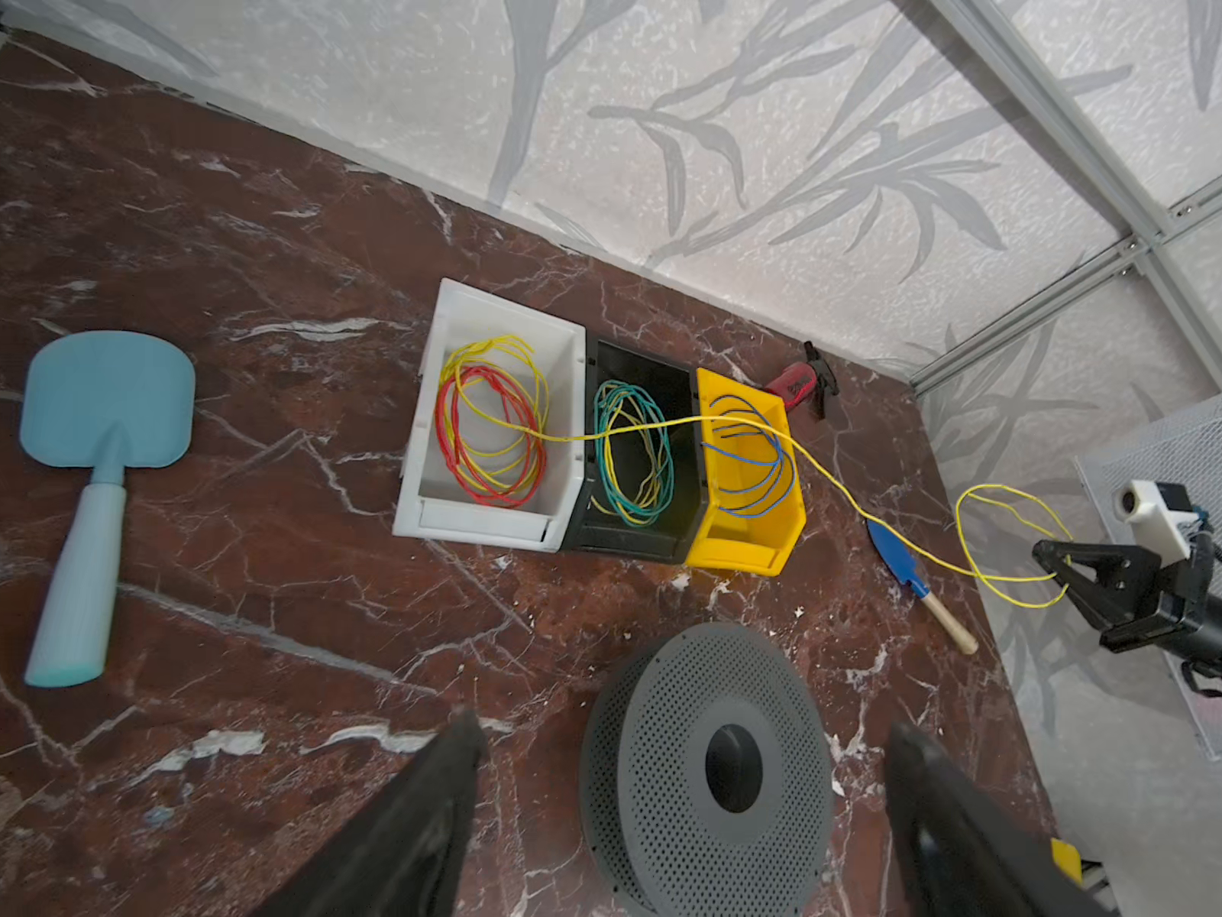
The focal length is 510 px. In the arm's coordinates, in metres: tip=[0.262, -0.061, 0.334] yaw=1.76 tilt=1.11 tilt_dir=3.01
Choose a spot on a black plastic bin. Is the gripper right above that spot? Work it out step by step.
Black plastic bin: pixel (599, 533)
Going straight down, the gripper lands at: (400, 783)
Error right in the image ≈ 0.102 m
Error up in the image ≈ 0.168 m
Image right, in the arm's axes = (cos(yaw), sin(yaw)) = (cos(1.76), sin(1.76)) = (-0.188, 0.982)
Image up, in the arm's axes = (-sin(yaw), cos(yaw)) = (-0.982, -0.188)
Move = error right × image right + error up × image up = 0.102 × (-0.188, 0.982) + 0.168 × (-0.982, -0.188) = (-0.184, 0.069) m
Goal = tip + move = (0.262, -0.061) + (-0.184, 0.069) = (0.078, 0.008) m
Length of the move = √((-0.184)² + 0.069²) = 0.197 m
Lined up (within 0.02 m)? 0.197 ≥ 0.02, so no
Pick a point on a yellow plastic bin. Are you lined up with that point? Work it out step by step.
Yellow plastic bin: pixel (752, 545)
Going straight down, the gripper lands at: (400, 783)
Error right in the image ≈ 0.266 m
Error up in the image ≈ 0.191 m
Image right, in the arm's axes = (cos(yaw), sin(yaw)) = (cos(1.76), sin(1.76)) = (-0.188, 0.982)
Image up, in the arm's axes = (-sin(yaw), cos(yaw)) = (-0.982, -0.188)
Move = error right × image right + error up × image up = 0.266 × (-0.188, 0.982) + 0.191 × (-0.982, -0.188) = (-0.238, 0.225) m
Goal = tip + move = (0.262, -0.061) + (-0.238, 0.225) = (0.024, 0.164) m
Length of the move = √((-0.238)² + 0.225²) = 0.328 m
Lined up (within 0.02 m)? 0.328 ≥ 0.02, so no
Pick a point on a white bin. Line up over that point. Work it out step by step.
White bin: pixel (441, 513)
Going straight down, the gripper lands at: (400, 783)
Error right in the image ≈ -0.019 m, ignoring height (the point only appears right of the landing spot because of the viewpoint)
Error up in the image ≈ 0.153 m
Image right, in the arm's axes = (cos(yaw), sin(yaw)) = (cos(1.76), sin(1.76)) = (-0.188, 0.982)
Image up, in the arm's axes = (-sin(yaw), cos(yaw)) = (-0.982, -0.188)
Move = error right × image right + error up × image up = -0.019 × (-0.188, 0.982) + 0.153 × (-0.982, -0.188) = (-0.147, -0.047) m
Goal = tip + move = (0.262, -0.061) + (-0.147, -0.047) = (0.115, -0.108) m
Length of the move = √((-0.147)² + (-0.047)²) = 0.154 m
Lined up to begin with (within 0.02 m)? 0.154 ≥ 0.02, so no
